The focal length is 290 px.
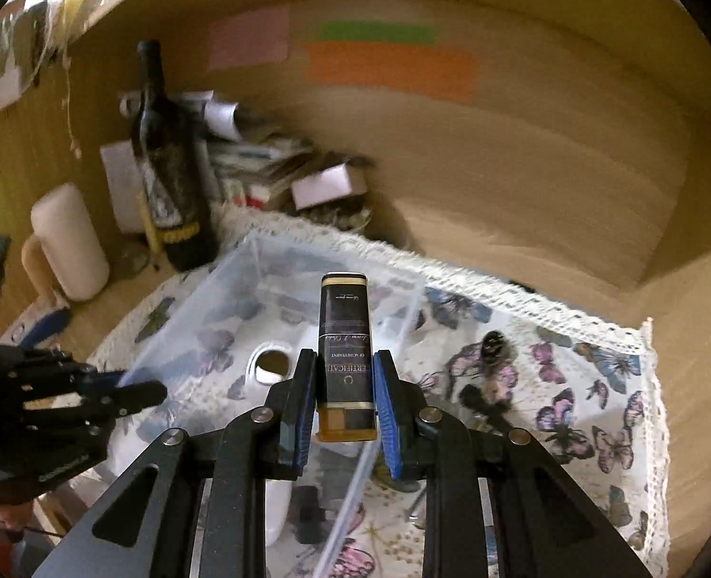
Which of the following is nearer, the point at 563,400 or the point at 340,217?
the point at 563,400

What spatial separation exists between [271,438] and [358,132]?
359mm

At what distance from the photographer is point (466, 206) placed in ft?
1.14

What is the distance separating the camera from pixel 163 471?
0.156ft

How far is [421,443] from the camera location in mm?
70

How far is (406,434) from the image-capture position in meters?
0.07

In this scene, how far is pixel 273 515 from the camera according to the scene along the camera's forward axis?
0.14 metres

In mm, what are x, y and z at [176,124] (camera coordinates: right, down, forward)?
(-186, -173, 231)

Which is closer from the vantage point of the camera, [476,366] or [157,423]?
[157,423]

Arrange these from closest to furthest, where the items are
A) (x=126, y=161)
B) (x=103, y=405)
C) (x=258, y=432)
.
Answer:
1. (x=258, y=432)
2. (x=103, y=405)
3. (x=126, y=161)

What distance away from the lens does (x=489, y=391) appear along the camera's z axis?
0.776 ft

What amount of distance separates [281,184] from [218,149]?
90 millimetres

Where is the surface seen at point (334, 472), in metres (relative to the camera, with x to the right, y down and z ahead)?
(-0.013, 0.131, 0.181)

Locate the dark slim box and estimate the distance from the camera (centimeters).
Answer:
(344,344), 12.1 centimeters

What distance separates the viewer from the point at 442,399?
0.753ft

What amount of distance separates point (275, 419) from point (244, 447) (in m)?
0.01

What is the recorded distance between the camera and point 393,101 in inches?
11.63

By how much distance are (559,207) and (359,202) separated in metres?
0.26
